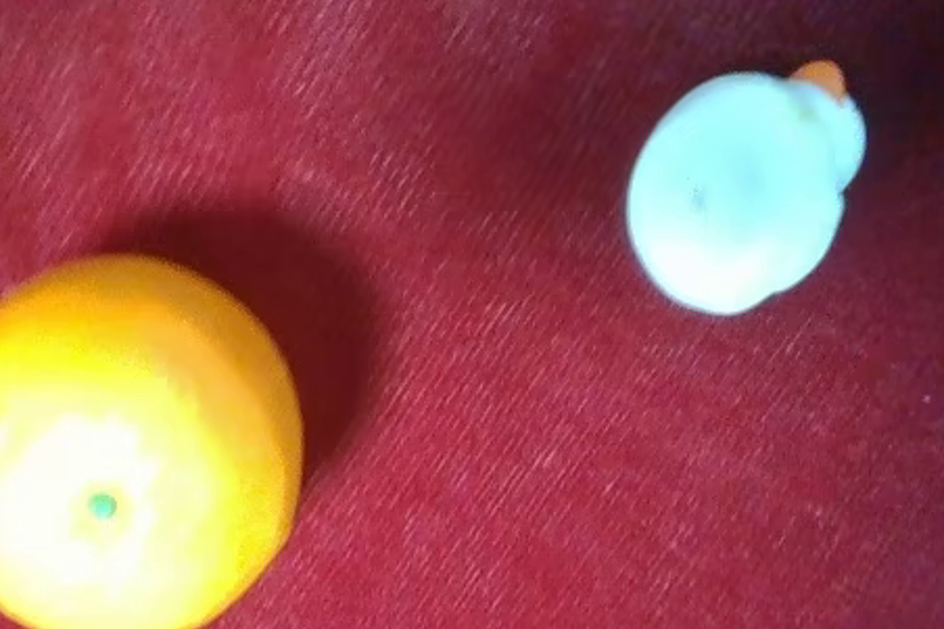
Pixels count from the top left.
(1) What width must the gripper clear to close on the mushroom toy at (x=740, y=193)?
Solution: 4.3 centimetres.
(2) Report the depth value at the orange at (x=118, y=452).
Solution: 23.3 centimetres.
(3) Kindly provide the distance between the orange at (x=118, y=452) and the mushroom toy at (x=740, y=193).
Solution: 13.8 centimetres.
